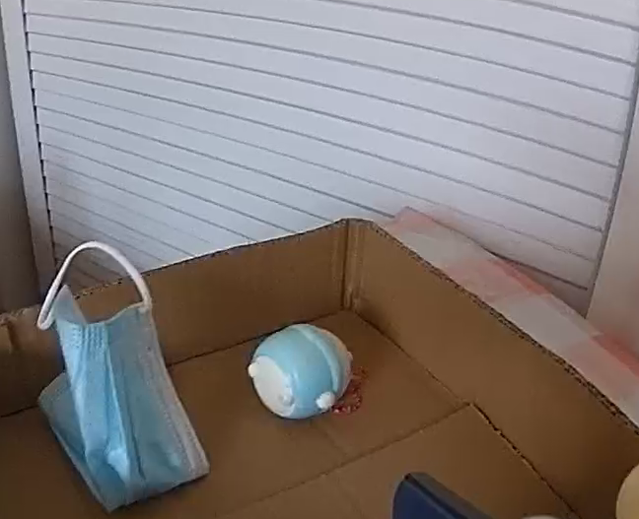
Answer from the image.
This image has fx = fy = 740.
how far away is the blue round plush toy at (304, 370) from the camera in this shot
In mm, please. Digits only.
347
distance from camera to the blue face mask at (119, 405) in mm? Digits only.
288
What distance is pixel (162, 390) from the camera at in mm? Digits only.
319
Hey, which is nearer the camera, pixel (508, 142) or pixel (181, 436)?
pixel (181, 436)
